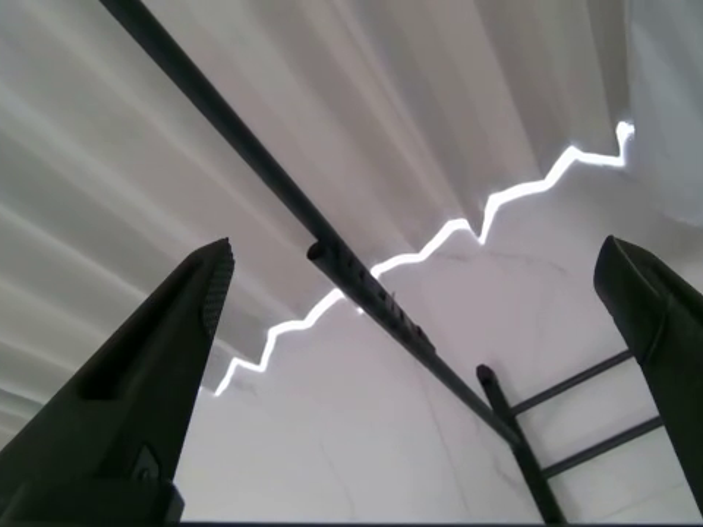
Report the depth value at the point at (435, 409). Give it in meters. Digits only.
1.14
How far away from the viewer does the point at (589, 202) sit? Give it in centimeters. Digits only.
123
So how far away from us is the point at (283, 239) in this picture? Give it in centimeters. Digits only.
125
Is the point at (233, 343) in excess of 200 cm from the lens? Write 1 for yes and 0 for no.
0
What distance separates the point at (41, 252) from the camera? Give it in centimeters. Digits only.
110
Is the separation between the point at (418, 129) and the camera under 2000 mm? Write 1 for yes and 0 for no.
1
